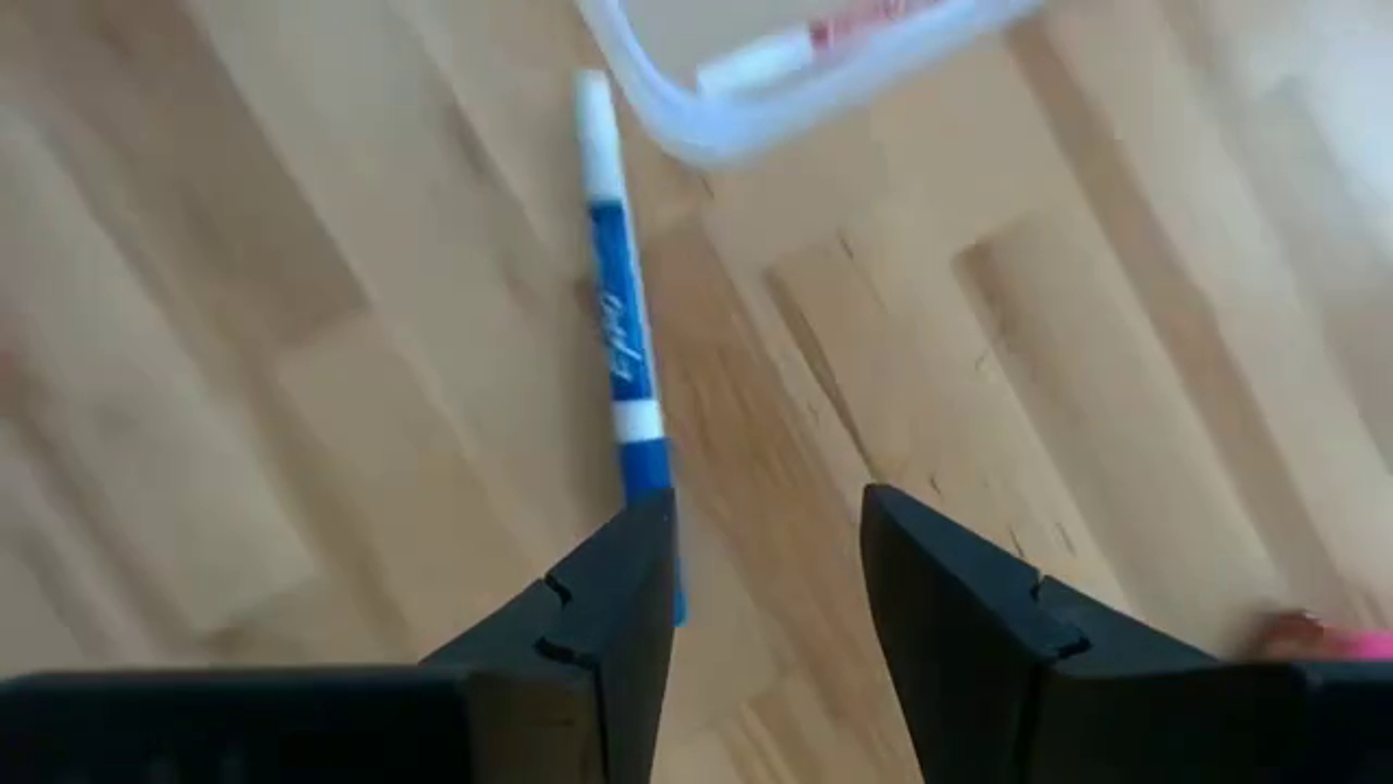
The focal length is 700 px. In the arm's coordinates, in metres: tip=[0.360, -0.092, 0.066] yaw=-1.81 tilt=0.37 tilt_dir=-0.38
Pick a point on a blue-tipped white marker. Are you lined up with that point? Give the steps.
Blue-tipped white marker: at (645, 469)
Where the gripper would land: (737, 463)
Error right in the picture ≈ -0.024 m
Error up in the picture ≈ 0.000 m
Picture right, in the arm's axes = (cos(yaw), sin(yaw)) = (cos(-1.81), sin(-1.81)) = (-0.237, -0.972)
Picture up, in the arm's axes = (-sin(yaw), cos(yaw)) = (0.972, -0.237)
Move = error right · picture right + error up · picture up = -0.024 · (-0.237, -0.972) + 0.000 · (0.972, -0.237) = (0.006, 0.023) m
Goal = tip + move = (0.360, -0.092) + (0.006, 0.023) = (0.366, -0.069) m
Length of the move = √(0.006² + 0.023²) = 0.024 m
Lined up (within 0.02 m)? 0.024 ≥ 0.02, so no
